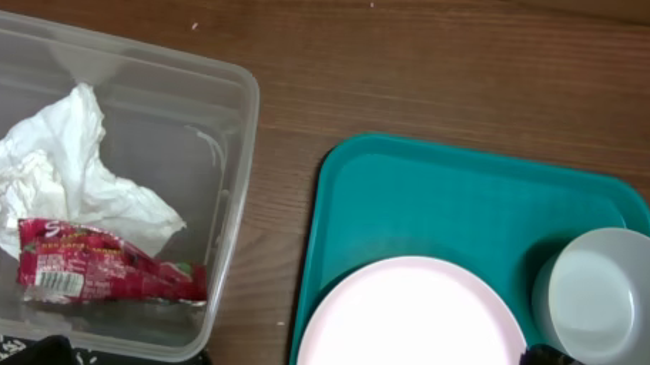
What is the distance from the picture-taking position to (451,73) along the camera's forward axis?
43.8 cm

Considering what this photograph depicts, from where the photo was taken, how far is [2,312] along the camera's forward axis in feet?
1.03

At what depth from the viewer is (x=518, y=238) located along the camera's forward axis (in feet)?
1.34

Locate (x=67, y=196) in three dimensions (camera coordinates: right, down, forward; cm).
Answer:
(-18.8, 1.0, 32.6)

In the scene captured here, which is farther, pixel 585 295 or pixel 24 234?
pixel 585 295

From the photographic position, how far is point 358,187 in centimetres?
39.6

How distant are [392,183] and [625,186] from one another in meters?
0.21

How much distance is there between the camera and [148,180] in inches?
14.37

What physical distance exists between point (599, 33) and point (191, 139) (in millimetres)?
409

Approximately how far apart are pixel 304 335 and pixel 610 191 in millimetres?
302

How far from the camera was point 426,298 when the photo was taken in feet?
1.25

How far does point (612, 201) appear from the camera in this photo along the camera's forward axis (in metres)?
0.43

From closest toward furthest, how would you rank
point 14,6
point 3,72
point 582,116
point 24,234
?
point 24,234, point 3,72, point 14,6, point 582,116

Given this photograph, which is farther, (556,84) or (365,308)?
(556,84)

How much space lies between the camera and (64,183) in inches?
12.88

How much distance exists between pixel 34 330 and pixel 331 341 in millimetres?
208

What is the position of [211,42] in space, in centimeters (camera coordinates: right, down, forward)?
(-10.0, -12.3, 40.5)

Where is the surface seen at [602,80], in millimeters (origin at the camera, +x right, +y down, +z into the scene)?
(268, -98, 464)

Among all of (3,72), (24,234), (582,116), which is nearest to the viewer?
(24,234)

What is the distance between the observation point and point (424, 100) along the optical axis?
1.400ft

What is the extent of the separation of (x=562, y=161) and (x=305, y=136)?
238 mm

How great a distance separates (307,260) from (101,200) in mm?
161
